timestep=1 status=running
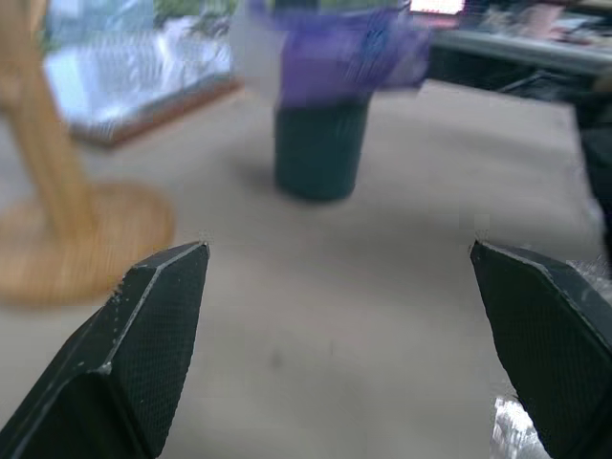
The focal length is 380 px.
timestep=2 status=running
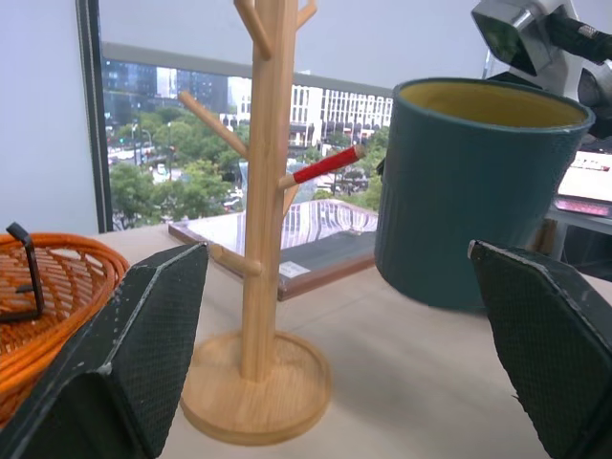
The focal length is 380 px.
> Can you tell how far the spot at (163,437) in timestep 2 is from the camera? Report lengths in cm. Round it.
7
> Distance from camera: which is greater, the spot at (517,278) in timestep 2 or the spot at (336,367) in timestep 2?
spot at (336,367) in timestep 2
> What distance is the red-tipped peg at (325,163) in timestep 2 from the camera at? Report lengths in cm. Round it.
23
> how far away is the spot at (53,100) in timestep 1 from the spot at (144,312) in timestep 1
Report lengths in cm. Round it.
19
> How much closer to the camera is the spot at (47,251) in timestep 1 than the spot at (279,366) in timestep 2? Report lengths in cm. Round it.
7
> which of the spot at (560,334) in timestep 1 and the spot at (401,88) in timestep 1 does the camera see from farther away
spot at (401,88) in timestep 1
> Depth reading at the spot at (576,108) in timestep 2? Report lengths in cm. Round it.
21
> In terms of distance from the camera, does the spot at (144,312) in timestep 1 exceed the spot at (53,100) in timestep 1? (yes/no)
No.
